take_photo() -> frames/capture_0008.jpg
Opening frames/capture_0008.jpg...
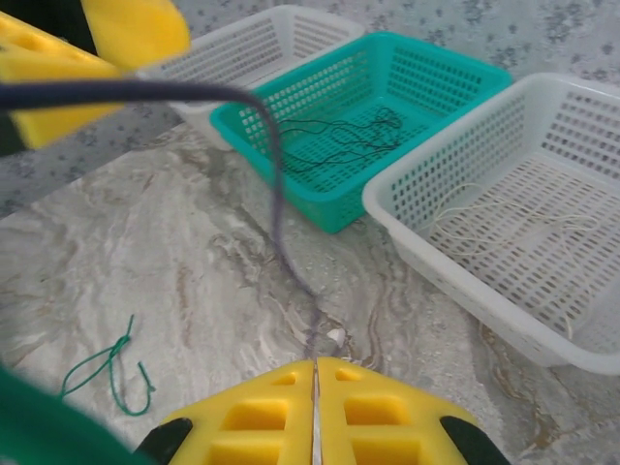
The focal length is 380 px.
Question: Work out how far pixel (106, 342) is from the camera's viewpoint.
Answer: The depth is 43.1 centimeters.

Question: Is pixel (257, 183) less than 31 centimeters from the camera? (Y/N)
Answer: N.

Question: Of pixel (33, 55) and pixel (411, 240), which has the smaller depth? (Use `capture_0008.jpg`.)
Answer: Pixel (33, 55).

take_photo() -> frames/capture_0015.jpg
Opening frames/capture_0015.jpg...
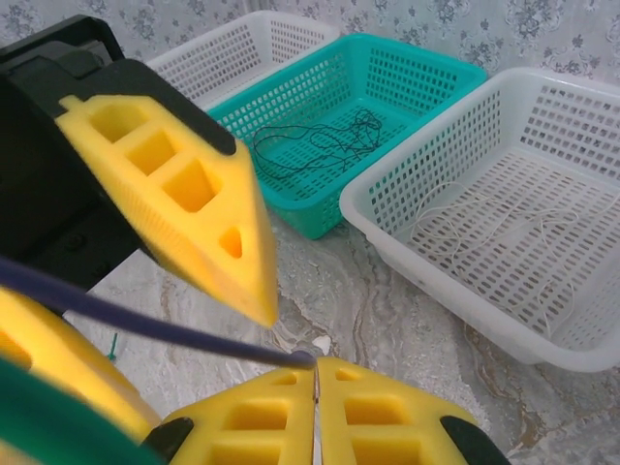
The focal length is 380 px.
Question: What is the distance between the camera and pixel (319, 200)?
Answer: I'd say 39.0 centimeters.

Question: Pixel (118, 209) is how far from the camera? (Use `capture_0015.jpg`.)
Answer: Somewhere near 11.0 centimeters.

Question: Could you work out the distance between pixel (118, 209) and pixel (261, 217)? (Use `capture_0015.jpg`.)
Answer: Around 5.2 centimeters, point to point.

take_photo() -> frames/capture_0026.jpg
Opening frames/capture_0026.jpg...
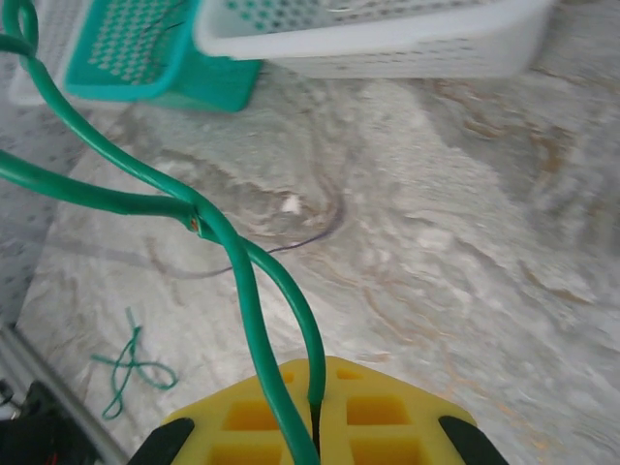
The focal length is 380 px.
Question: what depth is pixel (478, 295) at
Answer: 23.2 centimeters, roughly.

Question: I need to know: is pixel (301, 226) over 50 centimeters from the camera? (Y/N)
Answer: N.

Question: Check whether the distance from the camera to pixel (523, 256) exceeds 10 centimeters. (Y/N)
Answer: Y.

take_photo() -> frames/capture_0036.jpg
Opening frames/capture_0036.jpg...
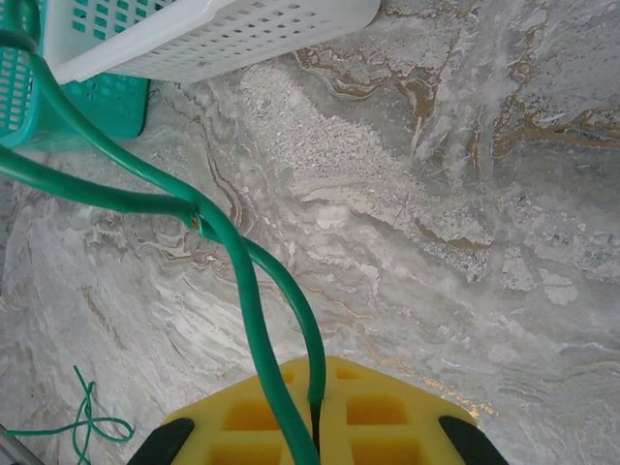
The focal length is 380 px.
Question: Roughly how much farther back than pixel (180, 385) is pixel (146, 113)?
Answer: 7.6 centimeters farther.

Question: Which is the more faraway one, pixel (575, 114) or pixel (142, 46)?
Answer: Pixel (142, 46), it's more distant.

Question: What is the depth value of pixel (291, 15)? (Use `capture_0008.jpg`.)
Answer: It's about 76.9 centimeters away.

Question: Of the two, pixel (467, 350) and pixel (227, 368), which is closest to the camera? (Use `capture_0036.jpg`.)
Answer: Pretty sure it's pixel (467, 350).

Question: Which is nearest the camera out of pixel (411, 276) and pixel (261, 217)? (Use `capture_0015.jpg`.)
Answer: Pixel (261, 217) is nearer the lens.

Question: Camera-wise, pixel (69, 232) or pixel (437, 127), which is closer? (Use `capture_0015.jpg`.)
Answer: Pixel (69, 232) is nearer the lens.

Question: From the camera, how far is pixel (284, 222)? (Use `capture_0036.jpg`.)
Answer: About 26.0 centimeters from the camera.

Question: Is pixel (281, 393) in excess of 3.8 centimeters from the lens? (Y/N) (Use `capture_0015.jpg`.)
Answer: Y.

